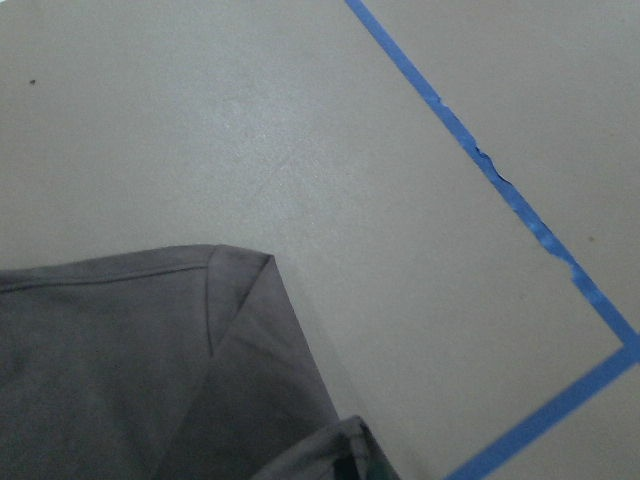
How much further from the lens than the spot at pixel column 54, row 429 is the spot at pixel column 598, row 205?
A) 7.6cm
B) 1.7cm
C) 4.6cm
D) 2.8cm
C
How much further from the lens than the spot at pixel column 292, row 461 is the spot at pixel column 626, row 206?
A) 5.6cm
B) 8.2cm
B
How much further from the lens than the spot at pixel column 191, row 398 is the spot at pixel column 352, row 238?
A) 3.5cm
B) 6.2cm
A
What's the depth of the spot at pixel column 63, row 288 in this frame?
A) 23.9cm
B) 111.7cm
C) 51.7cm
A
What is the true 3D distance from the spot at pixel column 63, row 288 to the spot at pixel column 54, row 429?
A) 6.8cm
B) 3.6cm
A
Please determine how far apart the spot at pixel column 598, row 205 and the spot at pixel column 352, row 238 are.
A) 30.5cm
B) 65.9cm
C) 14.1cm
C
